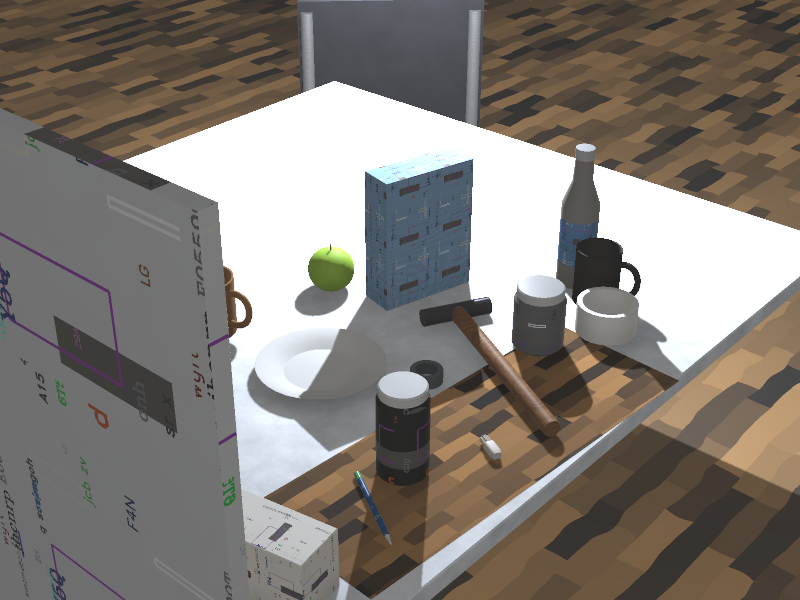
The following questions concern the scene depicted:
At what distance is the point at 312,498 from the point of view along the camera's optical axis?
1497mm

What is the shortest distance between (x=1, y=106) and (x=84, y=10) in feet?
3.83

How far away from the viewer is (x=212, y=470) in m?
1.02

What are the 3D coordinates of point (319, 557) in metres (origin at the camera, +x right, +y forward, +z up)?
(-0.086, 1.303, -0.275)

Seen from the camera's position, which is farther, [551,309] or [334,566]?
[551,309]

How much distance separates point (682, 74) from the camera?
4769mm

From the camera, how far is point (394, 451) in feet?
4.87

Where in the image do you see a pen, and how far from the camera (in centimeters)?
(372, 506), 147.2 centimeters

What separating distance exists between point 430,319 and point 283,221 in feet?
1.44

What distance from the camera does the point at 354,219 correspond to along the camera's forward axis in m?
2.16

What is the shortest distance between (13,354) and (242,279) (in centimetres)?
79.5

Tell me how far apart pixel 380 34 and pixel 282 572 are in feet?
5.66

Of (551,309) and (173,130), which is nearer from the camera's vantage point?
(551,309)

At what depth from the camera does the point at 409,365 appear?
1753 millimetres

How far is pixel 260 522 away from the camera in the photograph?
52.37 inches

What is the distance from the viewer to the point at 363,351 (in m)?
1.76

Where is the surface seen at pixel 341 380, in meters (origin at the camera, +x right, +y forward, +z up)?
(-0.082, 1.712, -0.113)

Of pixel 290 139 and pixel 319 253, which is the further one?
pixel 290 139
